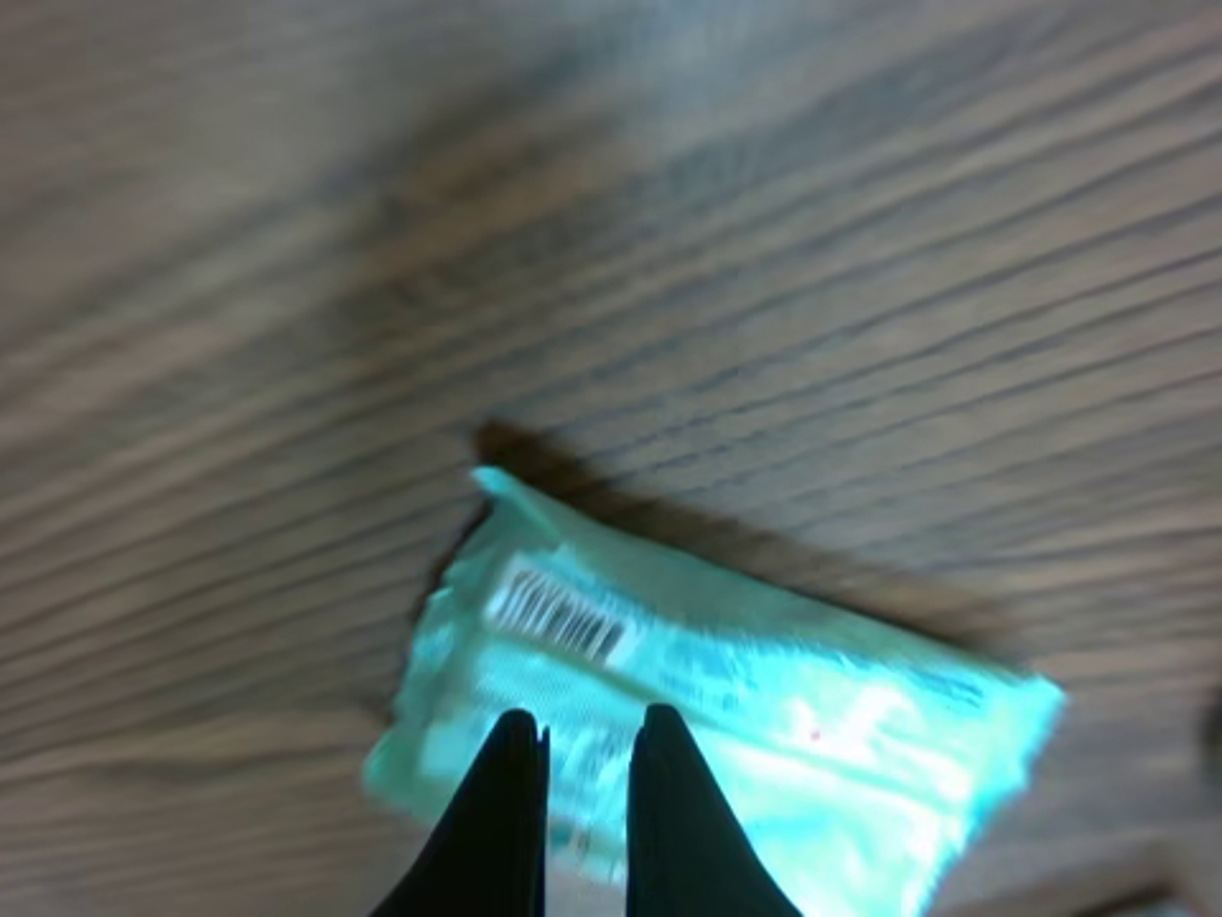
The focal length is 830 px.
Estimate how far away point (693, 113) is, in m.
0.147
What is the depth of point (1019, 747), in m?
0.174
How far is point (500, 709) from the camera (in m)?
0.166
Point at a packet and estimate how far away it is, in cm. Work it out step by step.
Pixel: (871, 734)
Endpoints: (418, 628), (968, 838)
Size in the image = sqrt((968 - 418)^2 + (838 - 628)^2) = 589 px
Actual size ≈ 12.6 cm
Depth = focal length * actual size / size in the image = 830 * 12.6 / 589 = 17.8 cm
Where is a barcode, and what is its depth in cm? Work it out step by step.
Pixel: (538, 610)
Endpoints: (499, 591), (624, 636)
Size in the image = sqrt((624 - 499)^2 + (636 - 591)^2) = 133 px
Actual size ≈ 2.5 cm
Depth = focal length * actual size / size in the image = 830 * 2.5 / 133 = 15.6 cm
